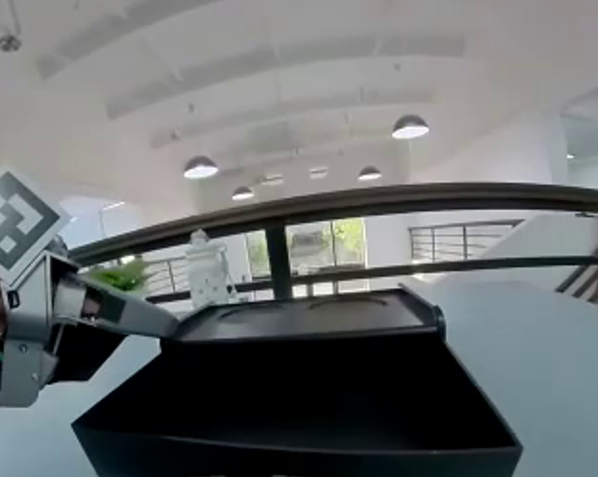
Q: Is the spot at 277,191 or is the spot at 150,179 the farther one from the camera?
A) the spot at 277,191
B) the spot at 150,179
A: A
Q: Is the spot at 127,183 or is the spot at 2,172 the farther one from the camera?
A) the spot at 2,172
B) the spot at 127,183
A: B
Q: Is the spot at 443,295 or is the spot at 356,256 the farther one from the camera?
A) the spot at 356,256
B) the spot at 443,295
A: A
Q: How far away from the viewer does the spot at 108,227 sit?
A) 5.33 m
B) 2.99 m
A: A
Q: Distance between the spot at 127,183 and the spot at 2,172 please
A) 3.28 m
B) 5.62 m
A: B
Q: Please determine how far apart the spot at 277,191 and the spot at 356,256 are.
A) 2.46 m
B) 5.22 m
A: A
